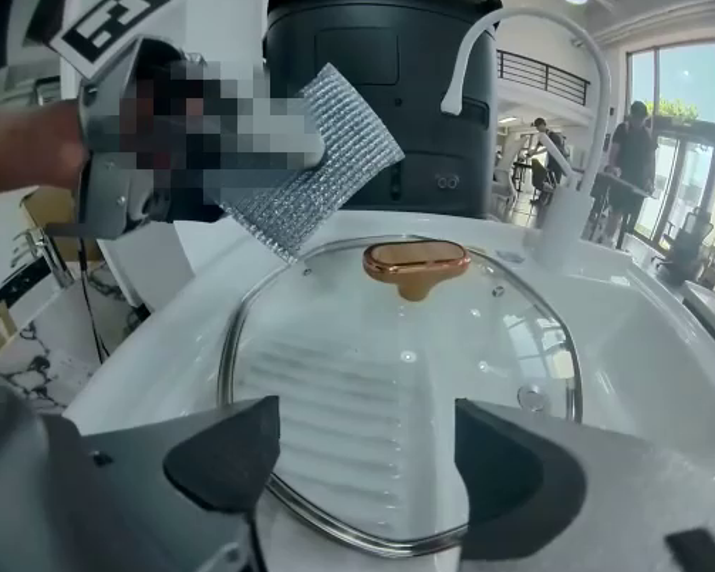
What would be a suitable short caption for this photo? Glass lid and scouring pad at a sink
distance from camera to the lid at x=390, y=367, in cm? 18.0 centimeters.
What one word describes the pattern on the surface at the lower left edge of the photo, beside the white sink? Marbled
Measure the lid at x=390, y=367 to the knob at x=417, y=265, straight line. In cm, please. 10.2 centimeters.
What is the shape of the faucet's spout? The spout is a slender tube that curves over in a tall arch.
